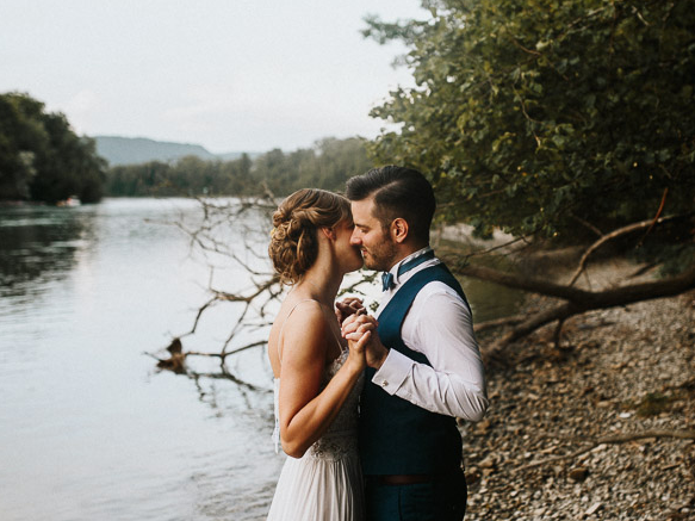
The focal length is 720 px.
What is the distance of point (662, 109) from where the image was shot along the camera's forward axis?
5.97m

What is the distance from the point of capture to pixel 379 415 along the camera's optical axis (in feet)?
8.57

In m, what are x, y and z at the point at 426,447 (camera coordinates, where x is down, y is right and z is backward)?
(0.67, 0.28, -2.54)

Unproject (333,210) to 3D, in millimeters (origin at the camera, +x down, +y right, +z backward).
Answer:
(-198, -56, -2847)

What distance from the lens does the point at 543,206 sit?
19.4 ft

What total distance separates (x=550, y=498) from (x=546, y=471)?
2.27 ft

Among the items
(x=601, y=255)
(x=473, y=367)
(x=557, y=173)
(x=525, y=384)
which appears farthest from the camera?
(x=601, y=255)

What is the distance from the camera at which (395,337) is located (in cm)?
258

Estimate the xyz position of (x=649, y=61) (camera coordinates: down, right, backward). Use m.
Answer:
(-1.76, 2.67, -6.29)

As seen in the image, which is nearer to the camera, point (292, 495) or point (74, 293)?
point (292, 495)

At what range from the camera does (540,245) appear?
8920mm

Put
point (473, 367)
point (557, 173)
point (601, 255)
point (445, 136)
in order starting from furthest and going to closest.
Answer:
point (601, 255)
point (445, 136)
point (557, 173)
point (473, 367)

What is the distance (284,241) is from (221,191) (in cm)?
808

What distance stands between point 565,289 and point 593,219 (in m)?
1.46

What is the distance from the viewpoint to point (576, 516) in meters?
6.17

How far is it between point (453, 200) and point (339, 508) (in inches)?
199

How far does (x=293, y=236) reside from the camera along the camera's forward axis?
286 centimetres

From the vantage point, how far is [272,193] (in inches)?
424

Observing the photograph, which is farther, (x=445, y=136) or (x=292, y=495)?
(x=445, y=136)

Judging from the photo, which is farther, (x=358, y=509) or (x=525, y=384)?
(x=525, y=384)

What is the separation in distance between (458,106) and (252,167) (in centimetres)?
597

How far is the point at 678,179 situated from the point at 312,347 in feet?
15.0

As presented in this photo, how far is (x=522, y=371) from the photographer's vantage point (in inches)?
452
